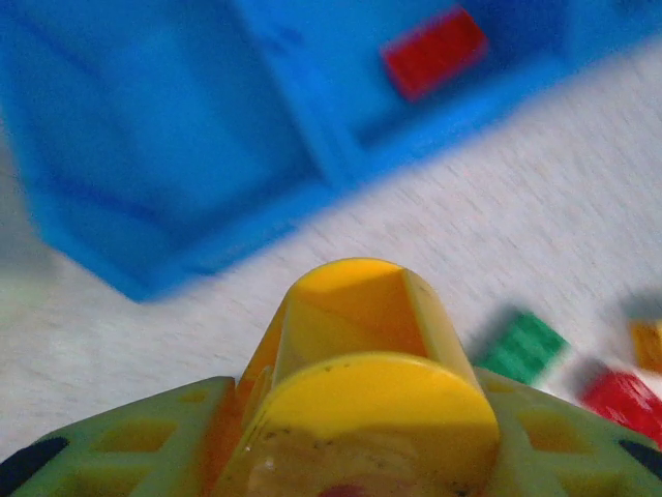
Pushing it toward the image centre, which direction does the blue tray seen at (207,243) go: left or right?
right
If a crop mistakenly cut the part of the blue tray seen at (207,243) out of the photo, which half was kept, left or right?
right
